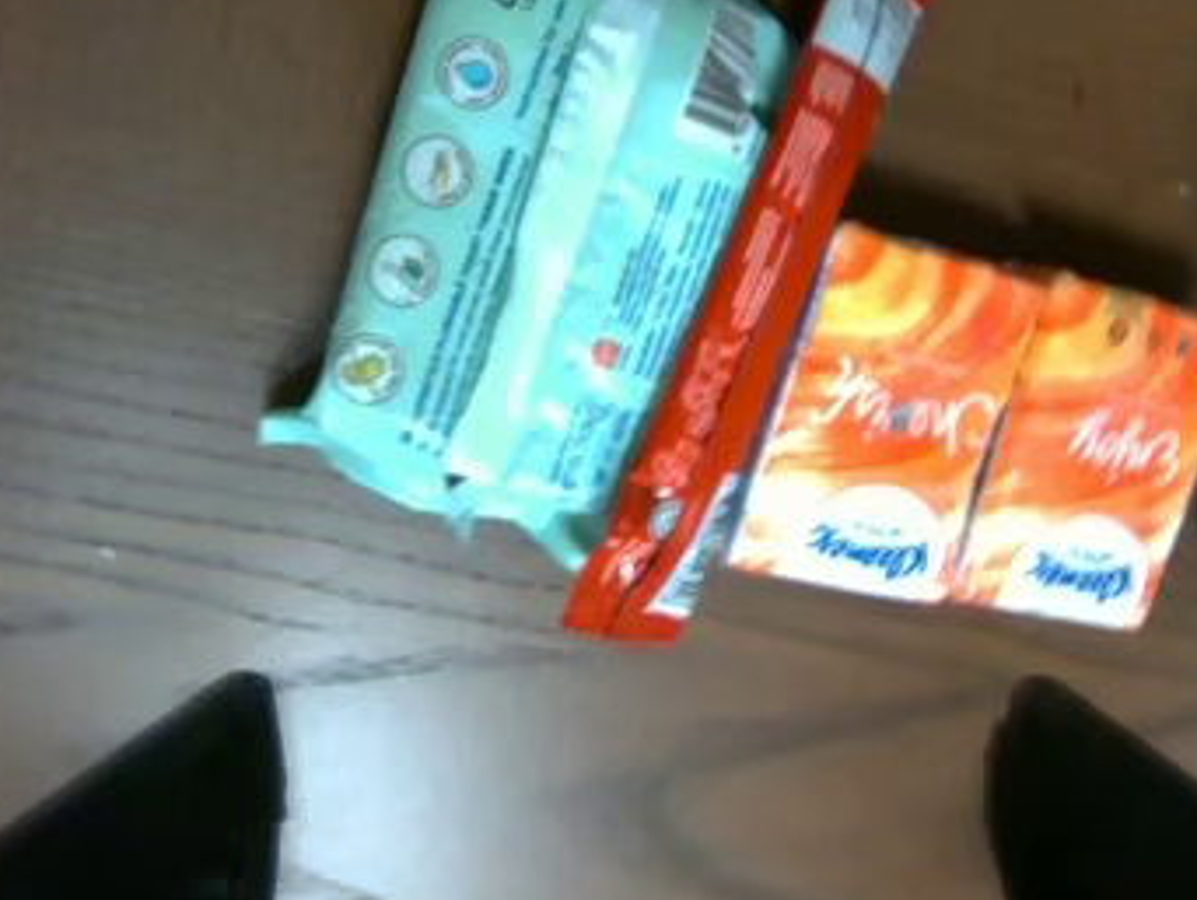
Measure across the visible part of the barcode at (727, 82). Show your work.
Physical span ≈ 2.4 cm
Endpoints: (713, 131), (748, 14)
Span in the image = sqrt((748 - 713)^2 + (131 - 14)^2) = 122 px
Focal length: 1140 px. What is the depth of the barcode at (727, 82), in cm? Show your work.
Distance = focal length * physical span / span in the image = 1140 * 2.4 / 122 = 22.4 cm
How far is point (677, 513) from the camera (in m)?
0.220
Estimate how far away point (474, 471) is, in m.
0.217
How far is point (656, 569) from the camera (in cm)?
22.1
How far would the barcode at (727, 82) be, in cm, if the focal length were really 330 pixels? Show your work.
Distance = focal length * physical span / span in the image = 330 * 2.4 / 122 = 6.5 cm
